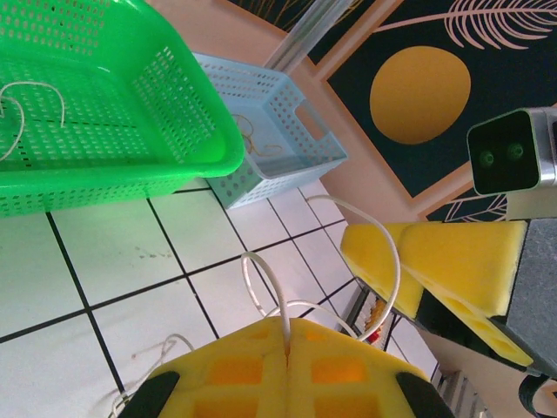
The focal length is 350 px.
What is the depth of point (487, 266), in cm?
11.3
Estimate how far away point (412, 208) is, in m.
0.663
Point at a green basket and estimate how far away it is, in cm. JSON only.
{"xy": [150, 126], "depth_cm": 42.7}
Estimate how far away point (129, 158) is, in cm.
38.3
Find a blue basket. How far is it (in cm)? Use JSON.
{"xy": [287, 157], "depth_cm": 64.3}
